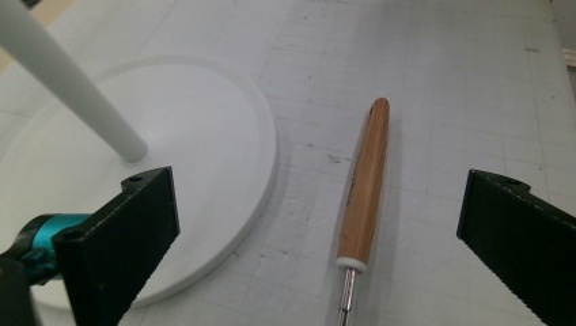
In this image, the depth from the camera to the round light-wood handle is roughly 17.3 cm.
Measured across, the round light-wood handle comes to 1.8 cm.
